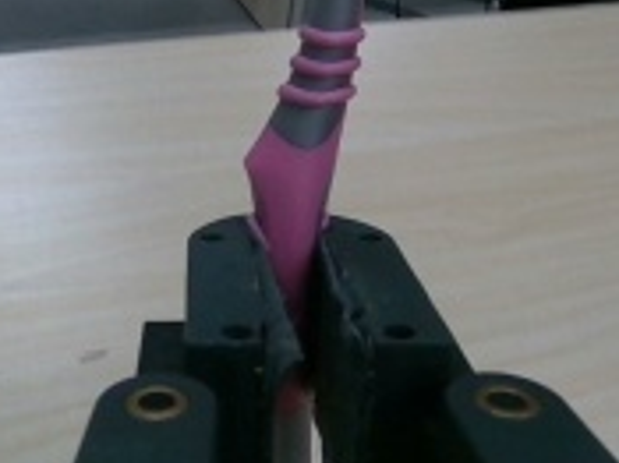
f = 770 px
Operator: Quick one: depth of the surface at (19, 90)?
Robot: Its depth is about 33.8 centimeters.
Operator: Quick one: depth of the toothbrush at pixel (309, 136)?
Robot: Its depth is about 8.8 centimeters.
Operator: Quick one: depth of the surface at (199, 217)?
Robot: Its depth is about 29.1 centimeters.
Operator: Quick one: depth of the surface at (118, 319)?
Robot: Its depth is about 24.6 centimeters.
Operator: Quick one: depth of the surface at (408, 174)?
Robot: Its depth is about 33.4 centimeters.
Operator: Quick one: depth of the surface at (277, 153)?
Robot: Its depth is about 8.9 centimeters.
